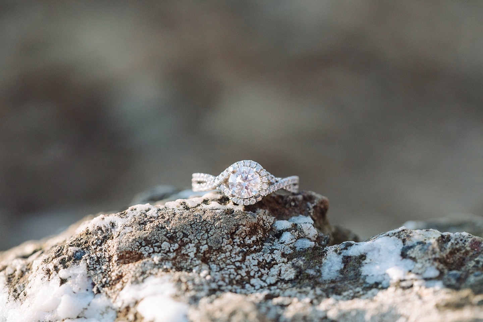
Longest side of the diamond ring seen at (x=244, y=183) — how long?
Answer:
approx. 2.0 centimeters
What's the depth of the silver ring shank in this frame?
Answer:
approx. 9.5 centimeters
